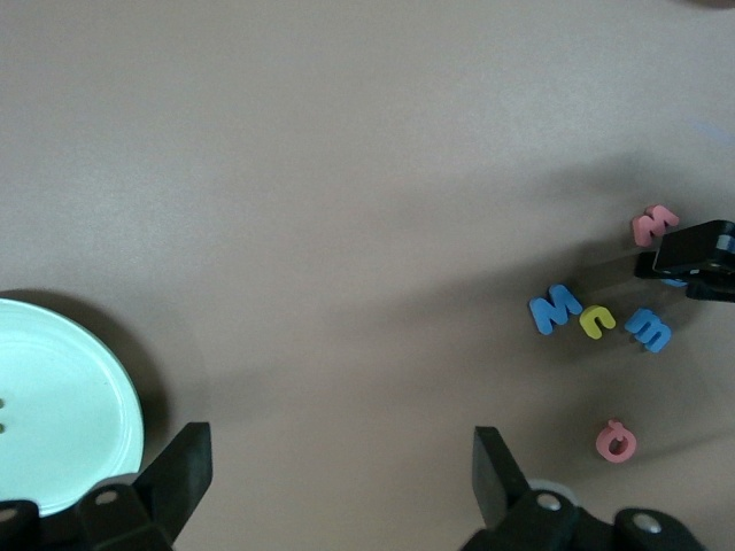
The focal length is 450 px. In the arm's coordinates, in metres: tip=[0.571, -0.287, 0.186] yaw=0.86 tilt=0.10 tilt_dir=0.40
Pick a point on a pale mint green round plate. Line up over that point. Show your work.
Pale mint green round plate: at (70, 412)
Spot straight below the gripper: (336, 326)
Gap right in the image ≈ -0.207 m
Gap up in the image ≈ -0.060 m
Image right, in the arm's axes = (cos(yaw), sin(yaw)) = (cos(0.86), sin(0.86)) = (0.652, 0.758)
Image up, in the arm's axes = (-sin(yaw), cos(yaw)) = (-0.758, 0.652)
Move = gap right × image right + gap up × image up = -0.207 × (0.652, 0.758) + (-0.060) × (-0.758, 0.652) = (-0.089, -0.196) m
Goal = tip + move = (0.571, -0.287) + (-0.089, -0.196) = (0.482, -0.483) m
Distance to move = √((-0.089)² + (-0.196)²) = 0.215 m
Lined up before moving (within 0.02 m)? 0.215 ≥ 0.02, so no
